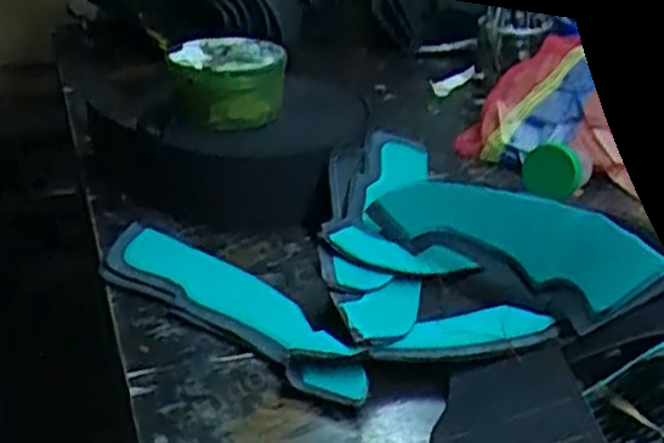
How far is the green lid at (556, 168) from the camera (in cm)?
68.6
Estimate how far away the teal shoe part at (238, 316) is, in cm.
56.4
